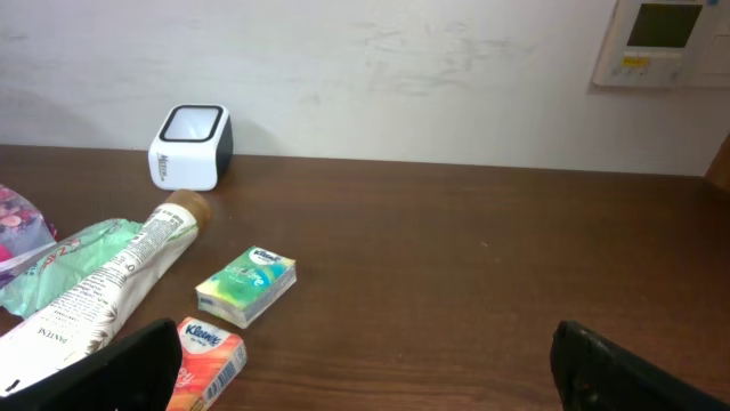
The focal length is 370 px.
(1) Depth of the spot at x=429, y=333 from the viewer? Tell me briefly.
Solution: 30.9 cm or so.
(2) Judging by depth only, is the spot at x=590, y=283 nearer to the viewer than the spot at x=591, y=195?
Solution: yep
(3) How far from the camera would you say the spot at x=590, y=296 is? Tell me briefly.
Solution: Approximately 35.7 cm.
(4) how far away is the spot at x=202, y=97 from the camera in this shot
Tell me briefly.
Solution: Roughly 59.0 cm from the viewpoint.
